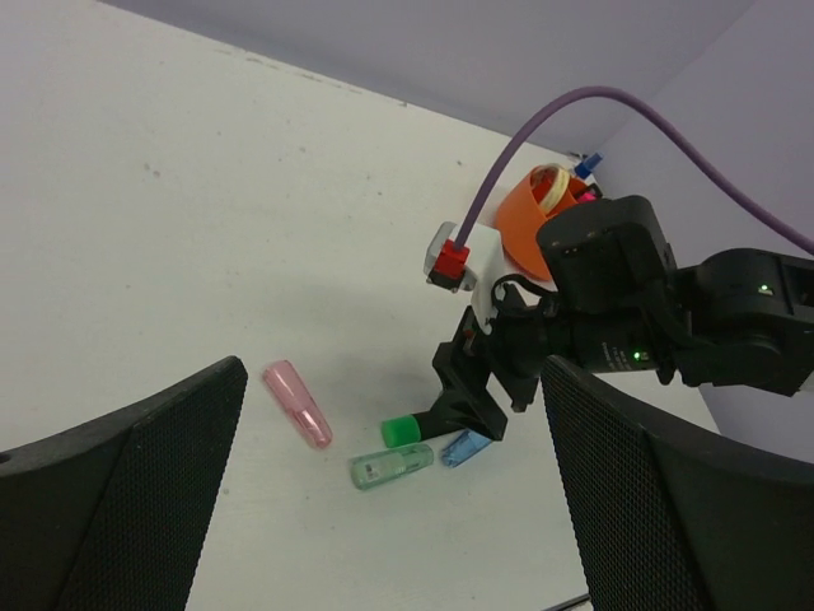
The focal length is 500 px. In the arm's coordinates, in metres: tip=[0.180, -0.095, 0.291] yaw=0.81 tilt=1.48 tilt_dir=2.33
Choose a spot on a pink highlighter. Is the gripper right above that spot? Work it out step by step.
Pink highlighter: at (281, 376)
Where the gripper would land: (207, 548)
Offset right in the image ≈ 0.030 m
Offset up in the image ≈ 0.140 m
Image right, in the arm's axes = (cos(yaw), sin(yaw)) = (cos(0.81), sin(0.81)) = (0.689, 0.724)
Image up, in the arm's axes = (-sin(yaw), cos(yaw)) = (-0.724, 0.689)
Move = offset right * image right + offset up * image up = 0.030 * (0.689, 0.724) + 0.140 * (-0.724, 0.689) = (-0.081, 0.118) m
New position = tip + move = (0.180, -0.095) + (-0.081, 0.118) = (0.099, 0.023) m
Length of the move = sqrt((-0.081)^2 + 0.118^2) = 0.143 m
Lined up (within 0.02 m)? 0.143 >= 0.02, so no
